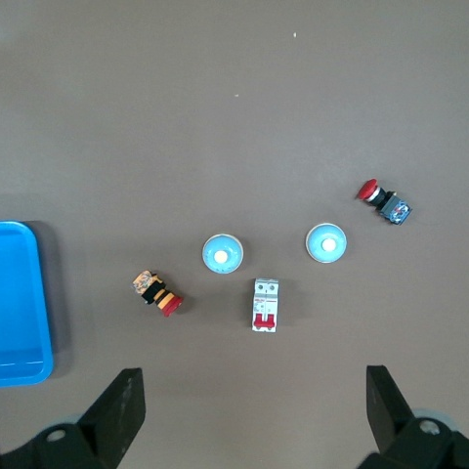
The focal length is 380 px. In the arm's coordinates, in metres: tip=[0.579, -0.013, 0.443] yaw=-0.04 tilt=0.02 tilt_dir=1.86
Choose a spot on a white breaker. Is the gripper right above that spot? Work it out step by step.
White breaker: pixel (265, 293)
Spot straight below the gripper: (272, 246)
Error right in the picture ≈ -0.011 m
Error up in the picture ≈ -0.065 m
Picture right, in the arm's axes = (cos(yaw), sin(yaw)) = (cos(-0.04), sin(-0.04)) = (0.999, -0.040)
Picture up, in the arm's axes = (-sin(yaw), cos(yaw)) = (0.040, 0.999)
Move = error right · picture right + error up · picture up = -0.011 · (0.999, -0.040) + (-0.065) · (0.040, 0.999) = (-0.014, -0.064) m
Target = tip + move = (0.579, -0.013) + (-0.014, -0.064) = (0.565, -0.077) m
Length of the move = √((-0.014)² + (-0.064)²) = 0.066 m
Lined up (within 0.02 m)? 0.066 ≥ 0.02, so no
